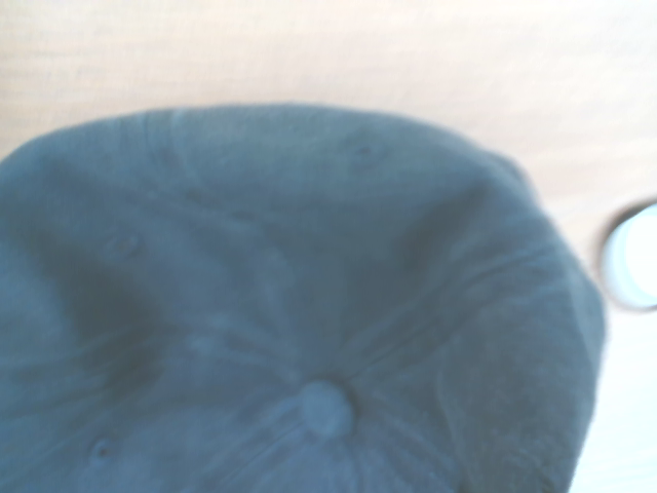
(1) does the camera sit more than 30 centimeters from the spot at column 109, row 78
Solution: Nope
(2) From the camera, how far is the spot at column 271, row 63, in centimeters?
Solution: 19.6
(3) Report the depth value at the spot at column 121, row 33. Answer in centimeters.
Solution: 19.3
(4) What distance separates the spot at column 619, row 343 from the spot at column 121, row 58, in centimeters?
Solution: 18.2
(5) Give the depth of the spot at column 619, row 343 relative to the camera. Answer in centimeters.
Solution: 20.4
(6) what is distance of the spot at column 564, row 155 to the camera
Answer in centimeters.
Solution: 20.3
